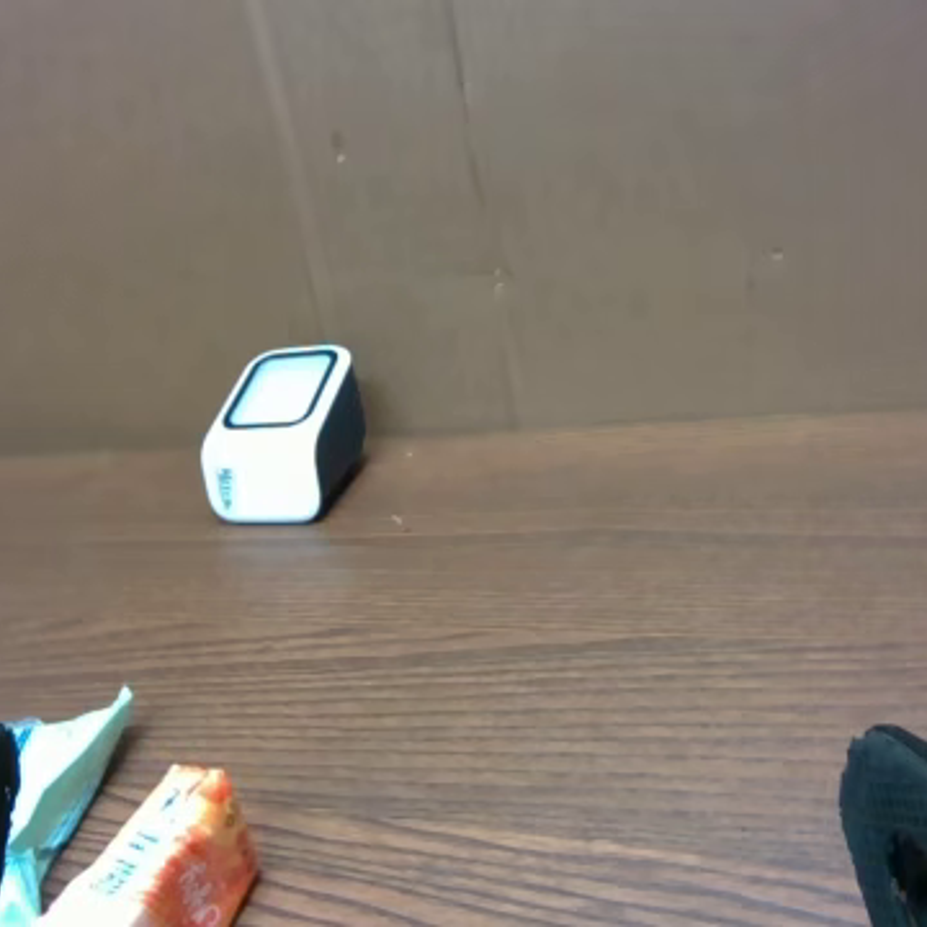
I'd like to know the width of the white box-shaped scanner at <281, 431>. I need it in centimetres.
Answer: 11.4 cm.
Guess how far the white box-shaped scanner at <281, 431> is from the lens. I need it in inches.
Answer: 22.2 in.
